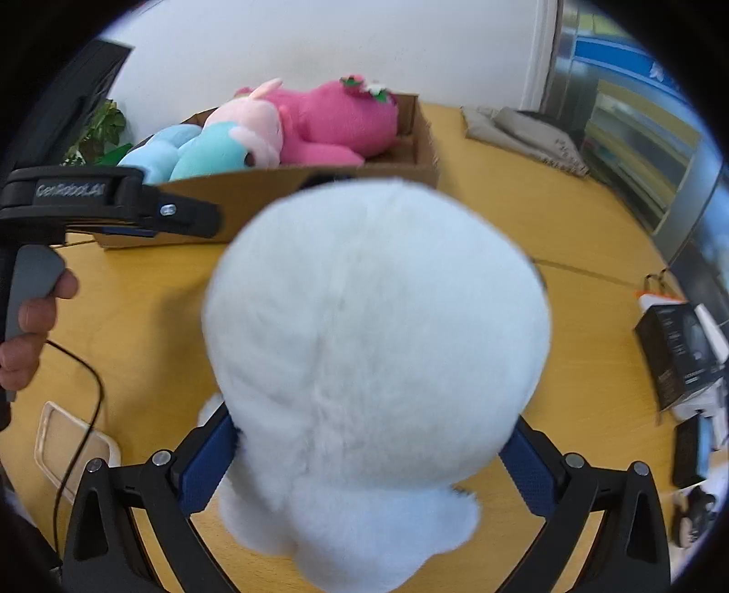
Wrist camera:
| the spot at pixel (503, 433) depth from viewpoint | 8.3 cm |
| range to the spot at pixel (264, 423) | 8.8 cm |
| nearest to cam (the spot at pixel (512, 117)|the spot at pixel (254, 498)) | the spot at pixel (254, 498) |
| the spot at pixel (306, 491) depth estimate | 8.6 cm |
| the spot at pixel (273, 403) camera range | 8.7 cm |
